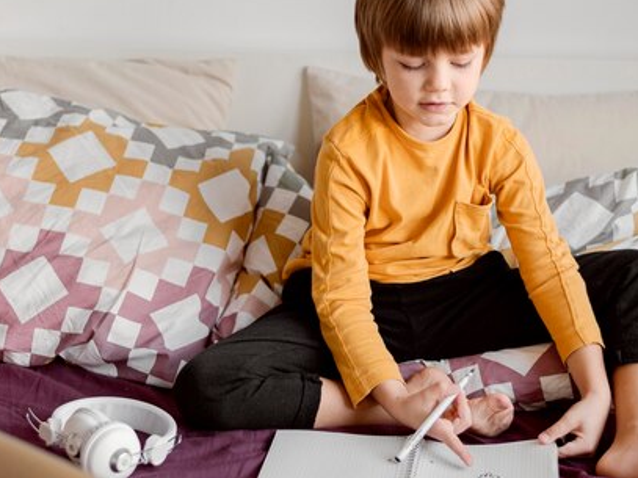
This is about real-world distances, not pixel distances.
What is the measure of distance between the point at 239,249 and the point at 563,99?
2.04 feet

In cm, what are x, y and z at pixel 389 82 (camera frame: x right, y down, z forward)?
(9, -21, 147)

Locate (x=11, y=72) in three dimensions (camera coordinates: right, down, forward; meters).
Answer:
(-0.54, -0.29, 1.98)

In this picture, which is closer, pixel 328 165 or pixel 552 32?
pixel 328 165

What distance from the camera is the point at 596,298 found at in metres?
1.54

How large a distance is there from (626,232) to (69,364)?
0.86 m

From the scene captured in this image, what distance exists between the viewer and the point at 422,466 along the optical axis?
1.29m

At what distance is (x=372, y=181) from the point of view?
1532mm

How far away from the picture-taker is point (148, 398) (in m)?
1.55

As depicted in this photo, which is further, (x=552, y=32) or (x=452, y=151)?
(x=552, y=32)

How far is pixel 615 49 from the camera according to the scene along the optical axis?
6.66 feet

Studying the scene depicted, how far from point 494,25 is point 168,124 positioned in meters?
0.71

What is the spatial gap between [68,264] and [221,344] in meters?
0.29

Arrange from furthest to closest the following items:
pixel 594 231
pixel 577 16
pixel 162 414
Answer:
pixel 577 16
pixel 594 231
pixel 162 414

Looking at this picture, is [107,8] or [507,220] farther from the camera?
[107,8]

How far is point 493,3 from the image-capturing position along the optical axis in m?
1.43

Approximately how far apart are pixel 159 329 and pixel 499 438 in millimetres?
507

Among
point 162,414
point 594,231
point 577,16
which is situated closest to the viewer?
point 162,414

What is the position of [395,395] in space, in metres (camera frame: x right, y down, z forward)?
(0.10, 0.20, 1.41)

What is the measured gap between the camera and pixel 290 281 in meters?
1.65

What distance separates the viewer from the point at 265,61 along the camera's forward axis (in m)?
2.03

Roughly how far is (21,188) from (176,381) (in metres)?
0.44

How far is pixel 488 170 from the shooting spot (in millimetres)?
1559
